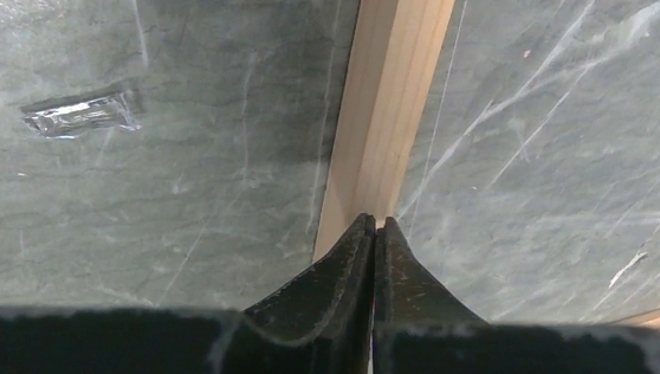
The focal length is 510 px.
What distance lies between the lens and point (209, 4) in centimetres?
12.2

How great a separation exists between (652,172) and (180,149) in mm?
214

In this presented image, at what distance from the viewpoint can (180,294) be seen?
185 millimetres

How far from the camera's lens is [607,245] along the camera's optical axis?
0.264 m

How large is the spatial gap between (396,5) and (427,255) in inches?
4.94

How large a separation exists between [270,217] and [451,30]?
0.083 metres

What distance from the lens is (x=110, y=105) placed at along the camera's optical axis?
13.1 centimetres

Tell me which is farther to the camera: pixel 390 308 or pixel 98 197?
pixel 98 197

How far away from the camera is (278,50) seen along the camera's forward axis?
134 millimetres

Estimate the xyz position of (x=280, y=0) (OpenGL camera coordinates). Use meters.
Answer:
(-0.012, 0.046, -0.125)

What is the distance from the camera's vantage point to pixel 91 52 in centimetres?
12.2

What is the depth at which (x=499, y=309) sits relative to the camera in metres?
0.271

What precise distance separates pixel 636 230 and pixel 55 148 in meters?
0.271

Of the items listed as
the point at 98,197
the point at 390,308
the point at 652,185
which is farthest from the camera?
the point at 652,185

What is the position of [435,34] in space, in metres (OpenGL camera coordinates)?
(0.026, 0.037, -0.122)

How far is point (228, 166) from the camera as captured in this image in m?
0.155

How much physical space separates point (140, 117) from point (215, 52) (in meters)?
0.026

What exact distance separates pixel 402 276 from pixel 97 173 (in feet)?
0.298

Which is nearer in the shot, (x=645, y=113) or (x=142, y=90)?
(x=142, y=90)

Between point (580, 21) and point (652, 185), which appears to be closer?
point (580, 21)

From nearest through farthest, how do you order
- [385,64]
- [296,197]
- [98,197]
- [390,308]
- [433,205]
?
[390,308], [385,64], [98,197], [296,197], [433,205]

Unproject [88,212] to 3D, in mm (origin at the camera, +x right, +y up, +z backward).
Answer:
(-66, -7, -152)

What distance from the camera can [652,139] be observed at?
0.211 m
